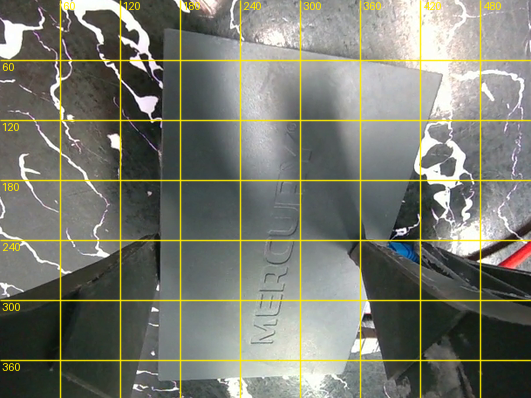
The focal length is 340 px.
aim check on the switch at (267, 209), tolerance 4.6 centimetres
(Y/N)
Y
